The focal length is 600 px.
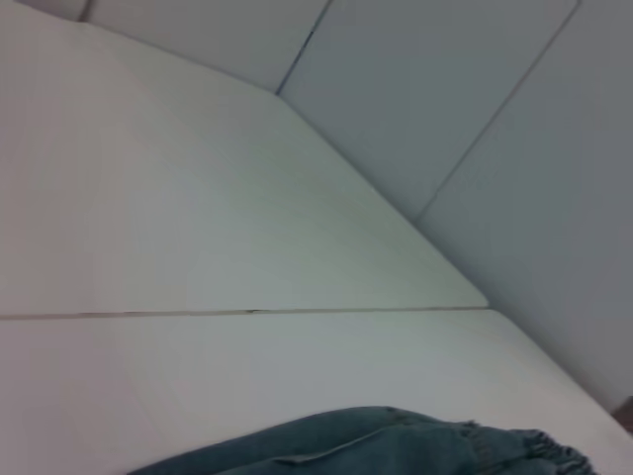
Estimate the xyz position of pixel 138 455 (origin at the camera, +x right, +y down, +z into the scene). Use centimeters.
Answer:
(-8.7, 11.0, 31.1)

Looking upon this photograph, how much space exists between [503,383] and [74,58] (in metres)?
0.615

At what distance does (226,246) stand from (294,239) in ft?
0.369

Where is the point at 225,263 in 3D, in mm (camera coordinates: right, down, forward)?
(-73, 20, 519)

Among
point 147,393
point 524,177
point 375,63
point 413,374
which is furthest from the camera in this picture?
point 375,63

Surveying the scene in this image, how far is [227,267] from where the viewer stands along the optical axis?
1.698 feet

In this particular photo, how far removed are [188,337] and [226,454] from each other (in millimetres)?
96

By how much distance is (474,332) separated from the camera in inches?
28.00

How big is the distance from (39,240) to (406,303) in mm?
396

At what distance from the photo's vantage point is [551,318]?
81.6 cm

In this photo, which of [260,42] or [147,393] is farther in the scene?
[260,42]

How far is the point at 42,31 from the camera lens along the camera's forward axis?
0.745 meters

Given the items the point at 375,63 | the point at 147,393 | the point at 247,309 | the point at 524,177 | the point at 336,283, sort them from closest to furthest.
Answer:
the point at 147,393, the point at 247,309, the point at 336,283, the point at 524,177, the point at 375,63

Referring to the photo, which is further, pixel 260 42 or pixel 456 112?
pixel 260 42

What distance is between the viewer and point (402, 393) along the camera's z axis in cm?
50.5

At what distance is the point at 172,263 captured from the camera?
1.555ft

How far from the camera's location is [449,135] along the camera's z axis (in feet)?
3.067

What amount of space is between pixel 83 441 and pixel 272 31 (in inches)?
35.39

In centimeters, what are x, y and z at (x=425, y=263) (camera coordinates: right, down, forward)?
(15.7, 3.1, 81.8)

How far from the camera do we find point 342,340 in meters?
0.521

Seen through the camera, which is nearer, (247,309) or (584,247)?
(247,309)

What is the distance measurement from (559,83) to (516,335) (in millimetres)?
352

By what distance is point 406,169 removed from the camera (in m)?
0.978
